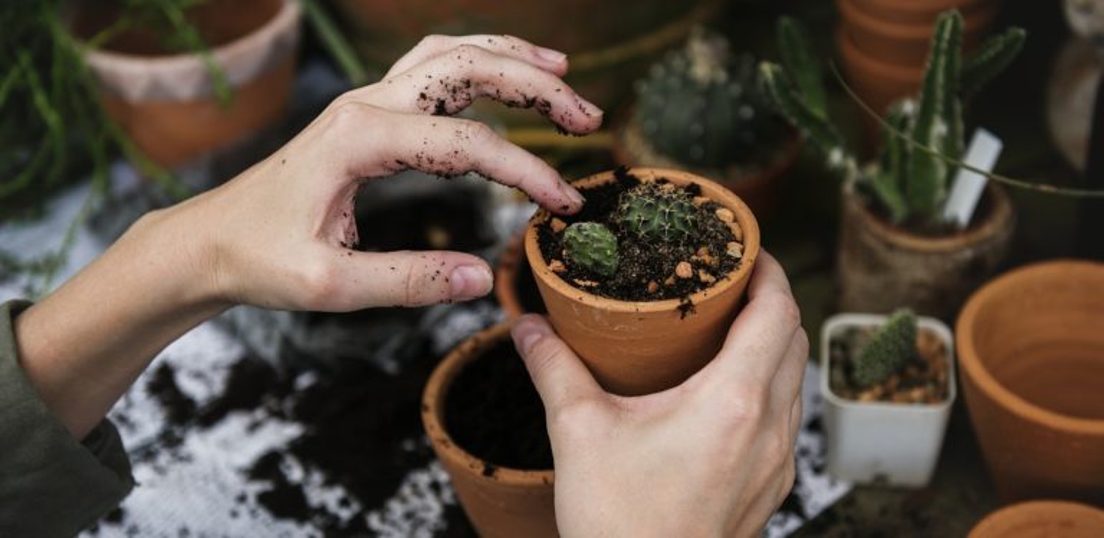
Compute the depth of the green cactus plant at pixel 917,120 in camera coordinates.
Depth: 70.3 centimeters.

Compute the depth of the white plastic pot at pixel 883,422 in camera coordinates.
Depth: 68.5 centimeters.

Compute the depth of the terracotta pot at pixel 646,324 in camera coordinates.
Depth: 54.6 centimeters.

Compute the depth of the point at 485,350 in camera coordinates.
Depth: 66.4 centimeters.

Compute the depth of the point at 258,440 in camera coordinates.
Depth: 75.5 centimeters.

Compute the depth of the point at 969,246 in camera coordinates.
Depth: 72.5 centimeters.

